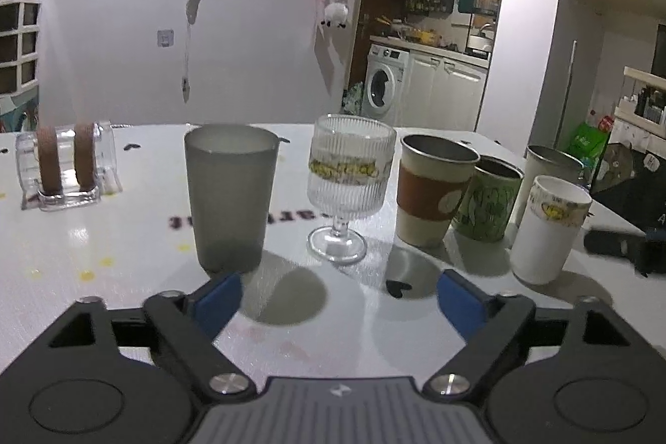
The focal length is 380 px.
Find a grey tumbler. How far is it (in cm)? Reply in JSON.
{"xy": [230, 160], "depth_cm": 25.2}
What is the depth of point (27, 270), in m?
0.238
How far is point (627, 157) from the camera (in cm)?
132.9
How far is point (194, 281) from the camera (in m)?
0.285
